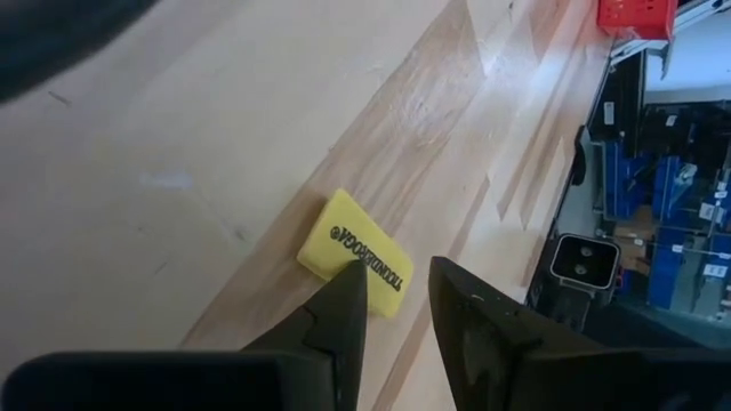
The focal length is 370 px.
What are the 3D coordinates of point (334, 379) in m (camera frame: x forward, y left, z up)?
(0.055, 0.005, -0.025)

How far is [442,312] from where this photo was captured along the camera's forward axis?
9.2cm

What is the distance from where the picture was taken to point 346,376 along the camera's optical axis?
0.066 meters

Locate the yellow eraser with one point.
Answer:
(355, 251)

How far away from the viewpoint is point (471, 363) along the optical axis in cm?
7.5

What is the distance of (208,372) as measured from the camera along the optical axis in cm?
3.4

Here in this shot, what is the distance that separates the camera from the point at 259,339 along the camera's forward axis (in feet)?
0.202

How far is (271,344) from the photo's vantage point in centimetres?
5.9

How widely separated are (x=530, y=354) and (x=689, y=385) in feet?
0.072

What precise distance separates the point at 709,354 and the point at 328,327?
5.0 centimetres

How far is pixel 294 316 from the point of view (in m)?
0.069

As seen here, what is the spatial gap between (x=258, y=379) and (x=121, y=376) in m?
0.013

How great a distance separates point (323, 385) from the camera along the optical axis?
48 mm

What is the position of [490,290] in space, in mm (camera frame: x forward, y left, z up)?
(82, -27, -18)
